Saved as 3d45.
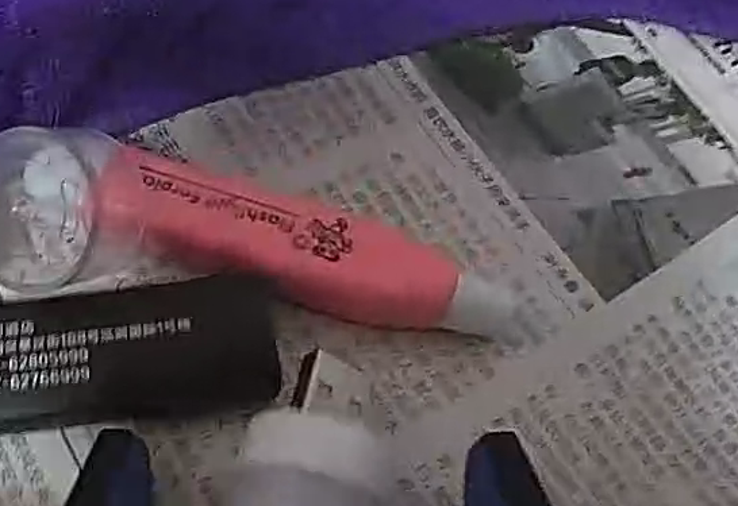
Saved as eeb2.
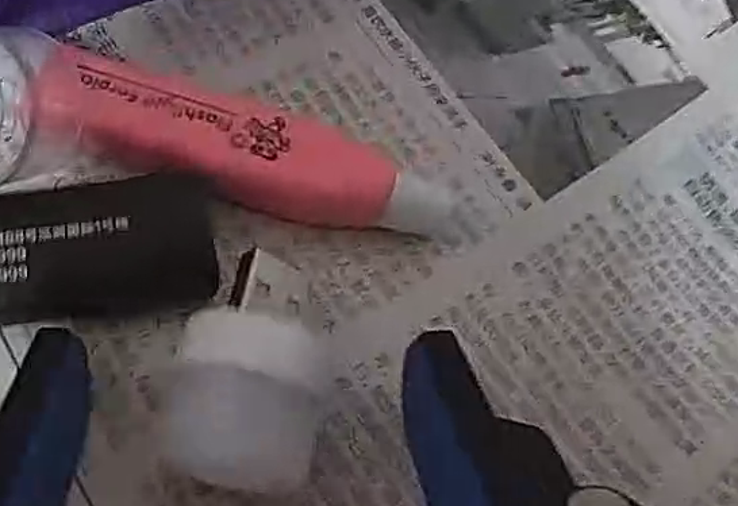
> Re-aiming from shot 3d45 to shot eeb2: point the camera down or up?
down
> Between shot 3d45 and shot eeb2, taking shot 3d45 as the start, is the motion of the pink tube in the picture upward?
yes
